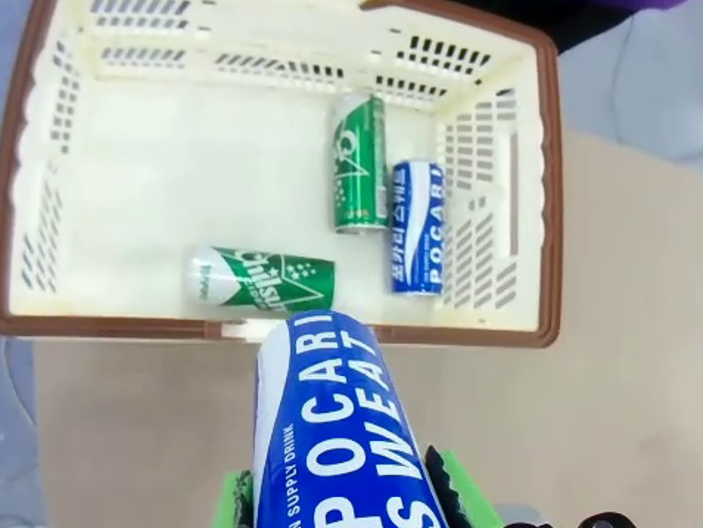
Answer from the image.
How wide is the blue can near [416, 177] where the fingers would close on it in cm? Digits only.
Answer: 4.9
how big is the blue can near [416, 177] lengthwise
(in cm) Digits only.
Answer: 13.1
